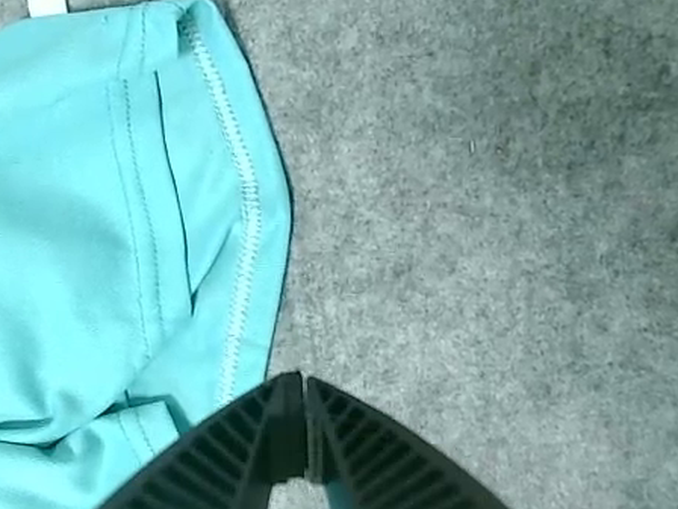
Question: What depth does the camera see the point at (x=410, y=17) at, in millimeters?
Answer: 201

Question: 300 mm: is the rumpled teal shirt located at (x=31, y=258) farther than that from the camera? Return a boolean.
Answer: False

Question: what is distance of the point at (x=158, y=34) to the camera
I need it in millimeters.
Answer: 197

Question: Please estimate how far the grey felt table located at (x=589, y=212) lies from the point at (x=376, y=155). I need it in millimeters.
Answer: 68

